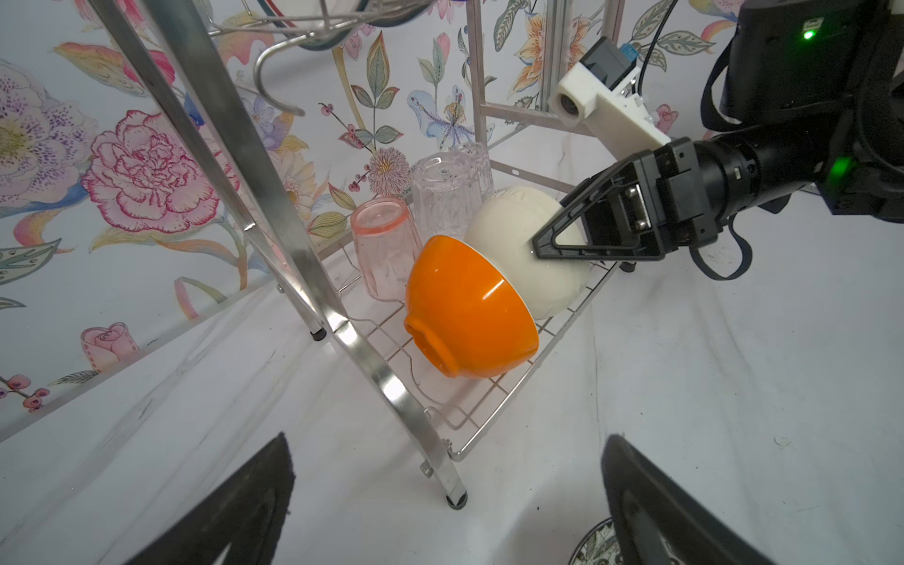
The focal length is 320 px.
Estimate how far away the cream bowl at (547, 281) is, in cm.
24.2
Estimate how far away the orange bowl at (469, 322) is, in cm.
21.7
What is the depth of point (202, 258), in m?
0.439
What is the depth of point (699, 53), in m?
0.558
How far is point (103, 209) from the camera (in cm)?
35.8
